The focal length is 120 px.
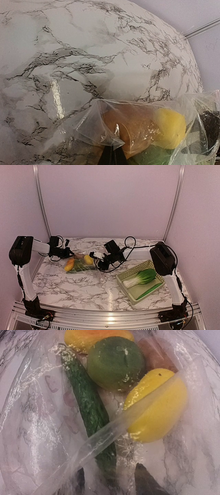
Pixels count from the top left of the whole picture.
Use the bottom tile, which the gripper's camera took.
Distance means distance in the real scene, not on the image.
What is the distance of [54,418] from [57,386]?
0.159 feet

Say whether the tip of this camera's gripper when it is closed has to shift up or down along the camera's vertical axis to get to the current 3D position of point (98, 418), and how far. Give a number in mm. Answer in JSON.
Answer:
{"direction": "up", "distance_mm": 44}

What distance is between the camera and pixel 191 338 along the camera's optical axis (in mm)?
265

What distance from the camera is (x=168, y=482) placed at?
0.117m

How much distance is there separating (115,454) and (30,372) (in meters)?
0.188

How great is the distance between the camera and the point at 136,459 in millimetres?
127

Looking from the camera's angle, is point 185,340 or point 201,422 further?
point 185,340

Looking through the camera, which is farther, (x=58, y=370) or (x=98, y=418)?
(x=58, y=370)

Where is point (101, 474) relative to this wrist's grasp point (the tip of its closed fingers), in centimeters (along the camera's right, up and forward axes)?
(-0.8, -1.8, 2.5)

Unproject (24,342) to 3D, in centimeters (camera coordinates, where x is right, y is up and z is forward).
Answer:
(-20.1, 16.8, 20.5)

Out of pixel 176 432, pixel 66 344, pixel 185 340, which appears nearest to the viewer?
pixel 176 432

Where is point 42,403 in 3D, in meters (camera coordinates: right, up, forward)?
(-0.089, 0.011, 0.147)

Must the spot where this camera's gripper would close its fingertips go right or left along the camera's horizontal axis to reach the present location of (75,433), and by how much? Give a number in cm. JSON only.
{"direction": "left", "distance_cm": 3.9}

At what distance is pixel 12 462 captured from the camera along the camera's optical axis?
0.111 m

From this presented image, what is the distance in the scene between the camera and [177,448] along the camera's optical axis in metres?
0.134

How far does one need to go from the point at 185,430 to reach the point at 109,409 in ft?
0.372

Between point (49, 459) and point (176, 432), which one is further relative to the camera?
point (176, 432)

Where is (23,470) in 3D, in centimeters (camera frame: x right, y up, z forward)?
(-10.5, -7.4, 11.0)

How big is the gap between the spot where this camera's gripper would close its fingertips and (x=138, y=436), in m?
0.041

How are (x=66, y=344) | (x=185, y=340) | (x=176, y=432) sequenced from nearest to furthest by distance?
(x=176, y=432) < (x=66, y=344) < (x=185, y=340)

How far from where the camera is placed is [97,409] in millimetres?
131

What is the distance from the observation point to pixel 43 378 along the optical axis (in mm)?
163

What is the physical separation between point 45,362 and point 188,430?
0.843 ft

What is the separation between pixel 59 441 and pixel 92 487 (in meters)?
0.066

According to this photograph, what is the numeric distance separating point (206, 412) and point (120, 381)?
16.8 cm

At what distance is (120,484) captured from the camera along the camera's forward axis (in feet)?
0.378

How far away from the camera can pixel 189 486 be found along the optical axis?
11.3cm
